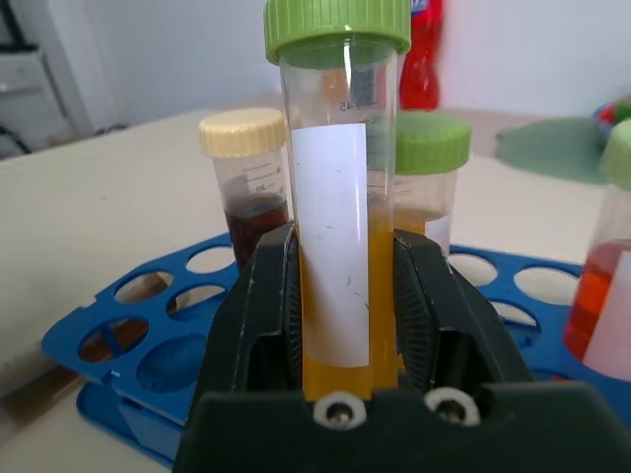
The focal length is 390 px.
ok so the pale cap @ (244, 134) and the yellow-liquid test tube @ (340, 245), which one is further away from the camera in this shot Answer: pale cap
How much depth separates point (275, 163) from point (488, 161), in inches? Number only. Answer: 11.1
Point (236, 403) or point (327, 135), farther from camera? Answer: point (327, 135)
Give the depth of point (221, 322) relative to the camera. [inches] Number only. Answer: 2.7
distance from camera to point (282, 31), in inches? Number only. Answer: 3.2
Say how far the yellow-liquid test tube @ (340, 245) is from point (221, 322). [inches] Number only. Answer: 1.3
